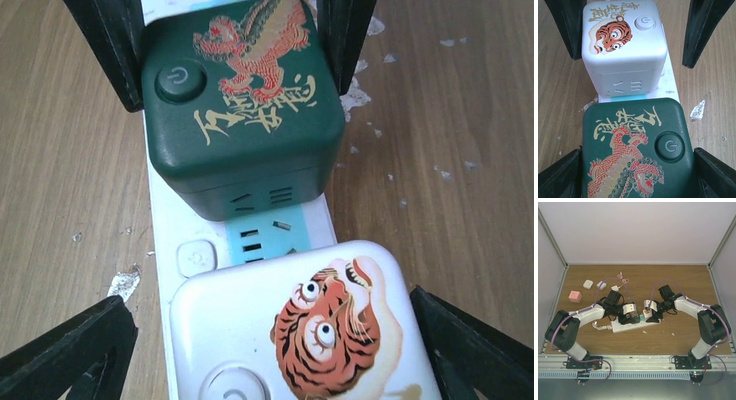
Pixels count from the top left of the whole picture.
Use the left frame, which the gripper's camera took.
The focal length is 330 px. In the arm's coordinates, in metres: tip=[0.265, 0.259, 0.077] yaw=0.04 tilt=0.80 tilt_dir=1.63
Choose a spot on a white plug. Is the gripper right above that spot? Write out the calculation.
White plug: pixel (309, 334)
Going straight down, the gripper lands at: (270, 313)
Offset right in the picture ≈ 0.009 m
Offset up in the picture ≈ -0.004 m
Picture right, in the arm's axes = (cos(yaw), sin(yaw)) = (cos(0.04), sin(0.04)) = (0.999, 0.040)
Picture up, in the arm's axes = (-sin(yaw), cos(yaw)) = (-0.040, 0.999)
Move = offset right · picture right + offset up · picture up = 0.009 · (0.999, 0.040) + (-0.004) · (-0.040, 0.999) = (0.009, -0.004) m
New position = tip + move = (0.265, 0.259) + (0.009, -0.004) = (0.274, 0.255) m
Distance to move = √(0.009² + (-0.004)²) = 0.010 m
Lined up (within 0.02 m)? 0.010 < 0.02, so yes
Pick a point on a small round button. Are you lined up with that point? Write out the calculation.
Small round button: pixel (196, 257)
Going straight down, the gripper lands at: (270, 313)
Offset right in the picture ≈ -0.031 m
Offset up in the picture ≈ 0.023 m
Picture right, in the arm's axes = (cos(yaw), sin(yaw)) = (cos(0.04), sin(0.04)) = (0.999, 0.040)
Picture up, in the arm's axes = (-sin(yaw), cos(yaw)) = (-0.040, 0.999)
Move = offset right · picture right + offset up · picture up = -0.031 · (0.999, 0.040) + 0.023 · (-0.040, 0.999) = (-0.032, 0.022) m
New position = tip + move = (0.265, 0.259) + (-0.032, 0.022) = (0.233, 0.281) m
Distance to move = √((-0.032)² + 0.022²) = 0.039 m
Lined up (within 0.02 m)? 0.039 ≥ 0.02, so no
